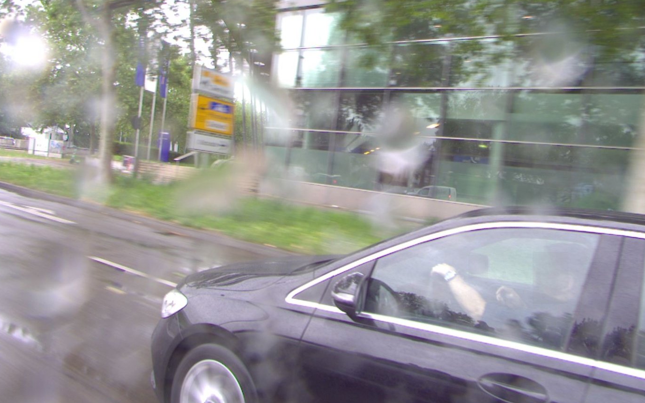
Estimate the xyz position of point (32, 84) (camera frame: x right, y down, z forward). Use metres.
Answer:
(-26.23, -10.24, 43.12)

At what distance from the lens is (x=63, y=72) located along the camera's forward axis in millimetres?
46704

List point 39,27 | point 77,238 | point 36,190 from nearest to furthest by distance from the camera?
point 77,238, point 36,190, point 39,27

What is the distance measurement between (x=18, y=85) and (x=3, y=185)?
32.8 m

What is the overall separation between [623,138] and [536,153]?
277 centimetres

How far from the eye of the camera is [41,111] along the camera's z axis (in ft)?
144

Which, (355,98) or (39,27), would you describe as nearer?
(355,98)

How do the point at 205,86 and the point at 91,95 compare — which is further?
the point at 91,95

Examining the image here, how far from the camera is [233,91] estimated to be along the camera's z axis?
13.6 m

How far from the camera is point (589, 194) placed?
15.6 meters

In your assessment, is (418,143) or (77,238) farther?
(418,143)

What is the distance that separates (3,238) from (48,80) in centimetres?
4160

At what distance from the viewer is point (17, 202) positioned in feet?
40.7

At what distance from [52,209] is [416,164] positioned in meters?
25.7

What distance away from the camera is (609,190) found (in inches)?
601

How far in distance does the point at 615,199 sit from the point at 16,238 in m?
16.6

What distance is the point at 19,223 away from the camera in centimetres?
918

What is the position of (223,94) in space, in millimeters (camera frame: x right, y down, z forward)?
(-2825, -2941, 13336)

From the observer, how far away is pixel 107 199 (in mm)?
13249

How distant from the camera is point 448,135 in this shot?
1854 centimetres

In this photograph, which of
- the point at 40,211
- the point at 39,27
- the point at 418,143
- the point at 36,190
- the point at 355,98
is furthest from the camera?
the point at 39,27

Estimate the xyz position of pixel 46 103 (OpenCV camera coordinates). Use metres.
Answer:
(-24.82, -8.57, 42.96)

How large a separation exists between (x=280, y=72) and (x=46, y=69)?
3763cm
